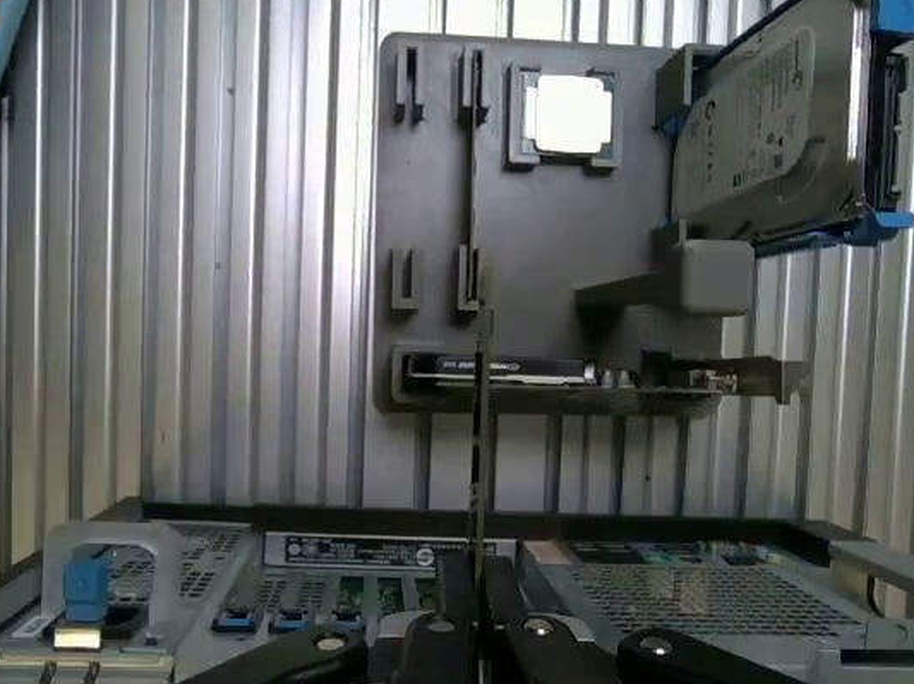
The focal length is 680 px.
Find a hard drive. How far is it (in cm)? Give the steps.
Location: (774, 132)
Edge pixels: (771, 19), (771, 239)
Size in pixels = 239 − 19 = 220 px
True size ≈ 9.9 cm
Distance = focal length × true size / size in pixels = 680 × 9.9 / 220 = 30.6 cm
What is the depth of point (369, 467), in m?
0.398
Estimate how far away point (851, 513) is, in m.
0.423
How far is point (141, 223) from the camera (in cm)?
38.1
